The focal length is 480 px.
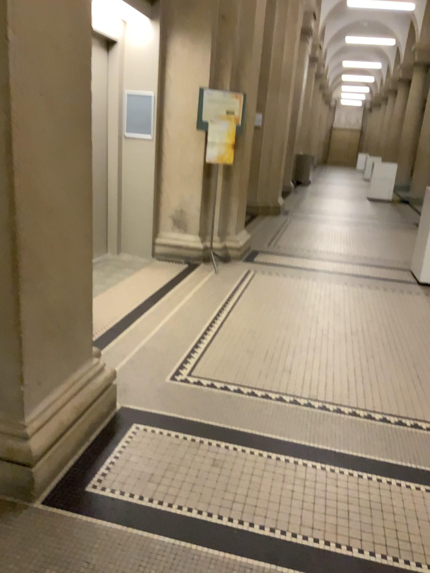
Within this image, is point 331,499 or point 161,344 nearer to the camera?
point 331,499

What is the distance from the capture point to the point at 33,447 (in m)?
1.81

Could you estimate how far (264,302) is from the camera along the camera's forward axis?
13.8 ft

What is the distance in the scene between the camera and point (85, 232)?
6.90 feet

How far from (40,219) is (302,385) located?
5.89ft

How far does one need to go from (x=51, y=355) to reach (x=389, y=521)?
4.90ft

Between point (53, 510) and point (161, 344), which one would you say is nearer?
point (53, 510)

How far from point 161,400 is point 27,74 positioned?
1687mm

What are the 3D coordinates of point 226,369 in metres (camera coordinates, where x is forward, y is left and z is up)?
(2.96, -0.06, -0.52)

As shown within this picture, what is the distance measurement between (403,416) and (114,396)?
1537 millimetres

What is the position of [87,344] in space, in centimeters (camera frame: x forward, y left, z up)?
(230, 62, -29)

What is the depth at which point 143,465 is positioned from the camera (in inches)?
81.0

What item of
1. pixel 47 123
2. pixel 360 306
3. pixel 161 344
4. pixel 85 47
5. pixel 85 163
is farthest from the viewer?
pixel 360 306

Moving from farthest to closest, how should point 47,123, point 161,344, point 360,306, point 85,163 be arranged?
point 360,306 > point 161,344 > point 85,163 > point 47,123

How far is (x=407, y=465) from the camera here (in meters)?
2.18

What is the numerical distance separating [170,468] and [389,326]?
2.44 meters

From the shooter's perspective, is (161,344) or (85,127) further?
(161,344)

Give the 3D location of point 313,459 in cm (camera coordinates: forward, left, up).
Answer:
(219, -45, -80)

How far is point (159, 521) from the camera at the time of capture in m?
1.76

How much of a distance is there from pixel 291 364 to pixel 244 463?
1.07 m

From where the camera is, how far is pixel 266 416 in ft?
8.20

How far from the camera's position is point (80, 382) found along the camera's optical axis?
7.17ft

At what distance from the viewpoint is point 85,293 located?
2189 mm
